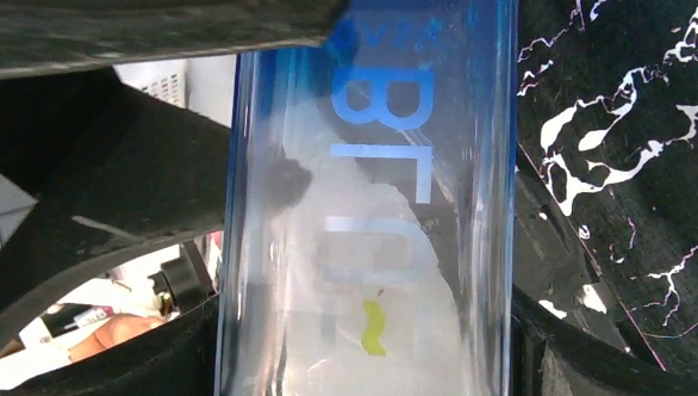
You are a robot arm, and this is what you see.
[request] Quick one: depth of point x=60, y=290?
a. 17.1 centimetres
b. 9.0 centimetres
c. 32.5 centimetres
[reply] a
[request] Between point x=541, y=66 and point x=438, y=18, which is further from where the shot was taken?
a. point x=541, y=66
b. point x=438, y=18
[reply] a
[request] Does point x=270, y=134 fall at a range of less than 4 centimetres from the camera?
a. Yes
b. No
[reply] b
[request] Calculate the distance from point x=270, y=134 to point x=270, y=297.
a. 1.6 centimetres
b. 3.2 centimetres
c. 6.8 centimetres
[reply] b
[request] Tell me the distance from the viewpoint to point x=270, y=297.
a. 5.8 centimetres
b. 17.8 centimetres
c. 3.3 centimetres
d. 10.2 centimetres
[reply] d
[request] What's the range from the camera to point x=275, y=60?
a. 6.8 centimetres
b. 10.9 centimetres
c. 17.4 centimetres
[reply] b
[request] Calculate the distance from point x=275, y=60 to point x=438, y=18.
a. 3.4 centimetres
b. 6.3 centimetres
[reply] a
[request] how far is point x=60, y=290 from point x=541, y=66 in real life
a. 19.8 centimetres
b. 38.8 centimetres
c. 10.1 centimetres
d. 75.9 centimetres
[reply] a
